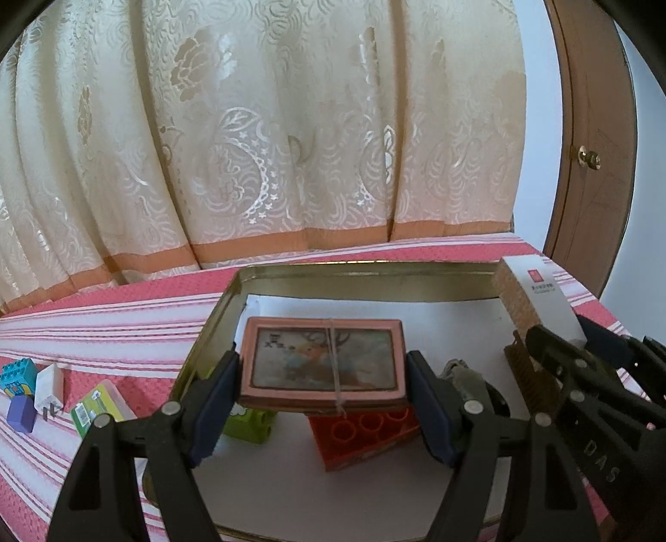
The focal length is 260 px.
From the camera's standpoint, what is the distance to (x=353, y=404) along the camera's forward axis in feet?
0.31

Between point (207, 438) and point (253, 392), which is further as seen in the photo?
point (253, 392)

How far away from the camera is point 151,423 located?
5.6 cm

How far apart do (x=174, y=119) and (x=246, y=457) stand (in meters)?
0.34

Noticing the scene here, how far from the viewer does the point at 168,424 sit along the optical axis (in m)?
0.06

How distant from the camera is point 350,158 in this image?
0.976ft

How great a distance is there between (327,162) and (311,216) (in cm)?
7.5

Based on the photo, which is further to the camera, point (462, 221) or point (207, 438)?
point (462, 221)

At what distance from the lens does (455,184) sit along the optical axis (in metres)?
0.34

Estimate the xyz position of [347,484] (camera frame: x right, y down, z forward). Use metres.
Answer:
(0.009, 0.115, 0.108)

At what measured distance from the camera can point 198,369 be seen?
13.8 cm

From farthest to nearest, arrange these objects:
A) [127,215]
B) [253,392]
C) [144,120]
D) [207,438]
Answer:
[127,215] > [144,120] > [253,392] > [207,438]

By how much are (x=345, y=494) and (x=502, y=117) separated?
46.1 centimetres

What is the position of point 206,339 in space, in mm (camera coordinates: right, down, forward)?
(-83, 44, 153)

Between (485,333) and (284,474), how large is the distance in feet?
0.64

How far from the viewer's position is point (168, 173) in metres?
0.26

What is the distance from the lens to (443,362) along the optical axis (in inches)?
7.10

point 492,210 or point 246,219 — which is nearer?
point 246,219

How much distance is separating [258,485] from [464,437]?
4.58 inches

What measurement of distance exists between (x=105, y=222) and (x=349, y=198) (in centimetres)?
35.4

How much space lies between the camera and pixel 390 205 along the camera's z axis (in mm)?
345

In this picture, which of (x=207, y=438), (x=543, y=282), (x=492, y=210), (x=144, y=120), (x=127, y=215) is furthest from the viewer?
(x=492, y=210)

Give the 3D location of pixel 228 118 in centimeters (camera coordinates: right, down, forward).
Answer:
(-11.1, -16.9, 23.7)
